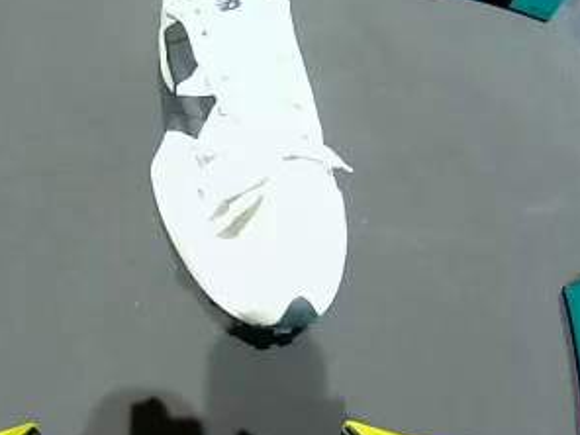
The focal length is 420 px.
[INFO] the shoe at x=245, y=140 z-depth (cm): 22.8
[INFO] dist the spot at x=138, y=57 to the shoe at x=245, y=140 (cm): 17.3
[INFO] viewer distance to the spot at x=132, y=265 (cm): 25.0
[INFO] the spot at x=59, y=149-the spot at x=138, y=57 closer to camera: spot at x=59, y=149
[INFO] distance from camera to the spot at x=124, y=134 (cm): 29.1
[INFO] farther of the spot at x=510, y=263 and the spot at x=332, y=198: spot at x=510, y=263
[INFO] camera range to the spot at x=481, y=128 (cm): 37.7
